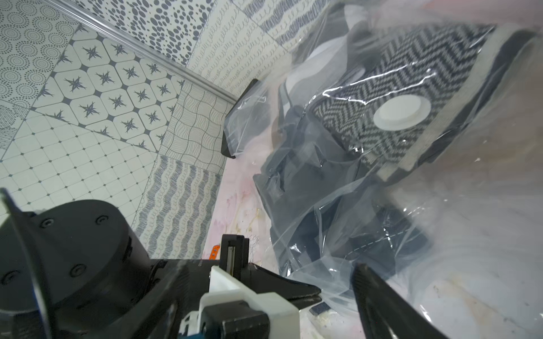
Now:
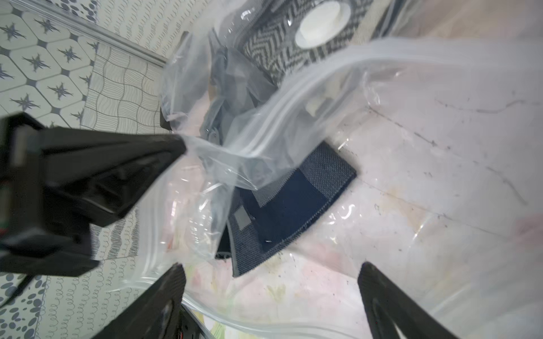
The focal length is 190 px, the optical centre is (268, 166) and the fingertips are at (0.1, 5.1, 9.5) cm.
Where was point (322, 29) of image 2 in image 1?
[400, 117]
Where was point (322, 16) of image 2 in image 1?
[400, 106]
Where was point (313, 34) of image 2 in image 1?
[392, 118]
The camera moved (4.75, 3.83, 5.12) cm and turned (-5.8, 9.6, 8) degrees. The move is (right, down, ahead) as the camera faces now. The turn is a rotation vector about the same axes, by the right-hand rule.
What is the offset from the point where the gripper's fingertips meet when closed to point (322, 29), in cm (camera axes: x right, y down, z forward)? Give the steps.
Same point in image 1: (400, 117)
Lens distortion: small, but non-square pixels can throw off triangulation
Depth by eye ≈ 18.5 cm
Right of the camera ≈ 5.3 cm
Down from the camera ≈ -12.5 cm
From the fingertips = (right, down, depth) - fingertips = (5.3, -12.5, 18.5) - (0.1, 5.1, 9.5) = (5.2, -17.6, 9.0) cm
Is that point where the fingertips would close? no
